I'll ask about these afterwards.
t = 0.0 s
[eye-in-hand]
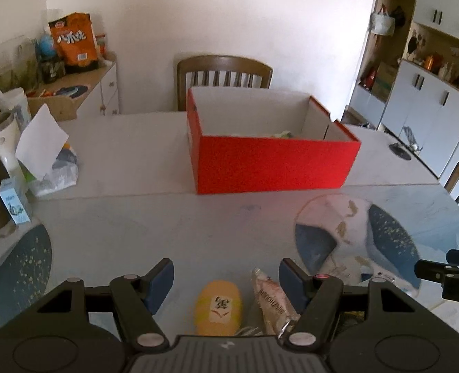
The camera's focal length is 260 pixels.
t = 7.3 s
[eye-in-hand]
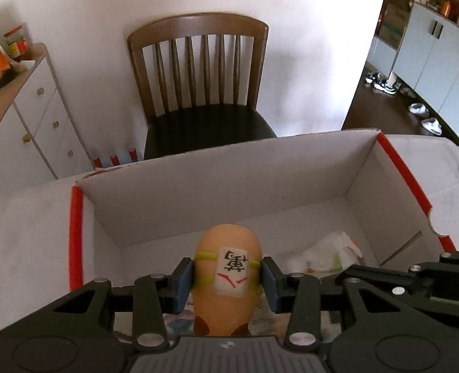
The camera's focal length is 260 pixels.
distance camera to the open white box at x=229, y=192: 22.9 cm
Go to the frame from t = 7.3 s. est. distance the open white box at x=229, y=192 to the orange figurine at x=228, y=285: 11.3 cm
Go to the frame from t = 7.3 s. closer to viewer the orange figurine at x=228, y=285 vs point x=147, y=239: the orange figurine at x=228, y=285
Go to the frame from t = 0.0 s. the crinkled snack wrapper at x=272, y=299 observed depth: 24.5 cm
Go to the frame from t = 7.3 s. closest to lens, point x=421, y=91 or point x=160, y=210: point x=160, y=210
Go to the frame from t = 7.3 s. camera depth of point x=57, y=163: 68.2 cm
